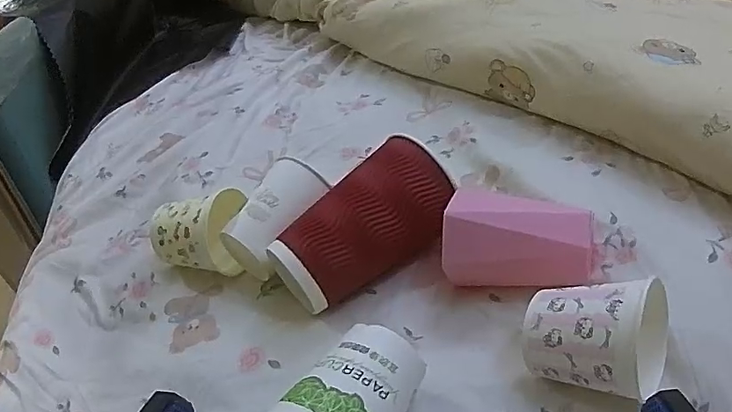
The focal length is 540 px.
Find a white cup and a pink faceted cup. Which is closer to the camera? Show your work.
White cup: at (271, 216), depth ≈ 39.1 cm
Pink faceted cup: at (512, 242), depth ≈ 34.3 cm
Compare the depths: 34.3 < 39.1
Closer: pink faceted cup
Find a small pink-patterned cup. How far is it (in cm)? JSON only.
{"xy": [591, 340], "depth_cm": 26.9}
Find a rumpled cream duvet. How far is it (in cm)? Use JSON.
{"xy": [702, 25], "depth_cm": 45.3}
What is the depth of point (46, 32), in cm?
55.7
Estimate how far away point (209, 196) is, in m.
0.401
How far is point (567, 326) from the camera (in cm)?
28.1
